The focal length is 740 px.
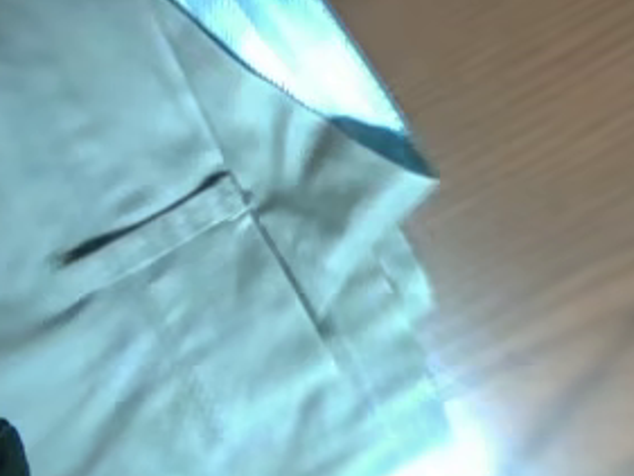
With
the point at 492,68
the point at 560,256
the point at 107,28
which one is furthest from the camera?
the point at 560,256

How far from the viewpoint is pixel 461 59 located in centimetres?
23.4

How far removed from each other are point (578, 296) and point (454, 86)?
0.299 ft

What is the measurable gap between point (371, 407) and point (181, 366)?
66 mm

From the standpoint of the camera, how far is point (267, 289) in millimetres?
237

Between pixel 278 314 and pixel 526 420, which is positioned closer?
pixel 278 314

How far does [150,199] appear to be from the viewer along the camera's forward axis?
0.730 feet

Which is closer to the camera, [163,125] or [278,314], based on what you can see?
[163,125]

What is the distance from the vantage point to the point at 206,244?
0.229 metres

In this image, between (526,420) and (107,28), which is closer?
(107,28)

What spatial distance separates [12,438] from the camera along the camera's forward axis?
0.099m

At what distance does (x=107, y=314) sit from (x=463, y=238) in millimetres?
117

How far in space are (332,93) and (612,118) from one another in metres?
0.103

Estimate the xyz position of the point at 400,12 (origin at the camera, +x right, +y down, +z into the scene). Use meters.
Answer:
(0.027, -0.071, 0.227)

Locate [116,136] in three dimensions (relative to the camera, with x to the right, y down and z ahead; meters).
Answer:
(-0.058, -0.030, 0.217)

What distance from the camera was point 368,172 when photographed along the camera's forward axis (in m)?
0.236

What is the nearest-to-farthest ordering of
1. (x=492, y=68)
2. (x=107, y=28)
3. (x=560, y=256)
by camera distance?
1. (x=107, y=28)
2. (x=492, y=68)
3. (x=560, y=256)

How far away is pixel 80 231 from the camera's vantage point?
220 mm

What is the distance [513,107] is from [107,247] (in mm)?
138

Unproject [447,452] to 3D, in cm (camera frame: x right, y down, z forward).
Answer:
(4.7, 7.6, 26.4)

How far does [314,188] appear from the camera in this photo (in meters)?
0.233

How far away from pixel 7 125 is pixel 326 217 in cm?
9.6

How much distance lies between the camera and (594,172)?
25.4 centimetres
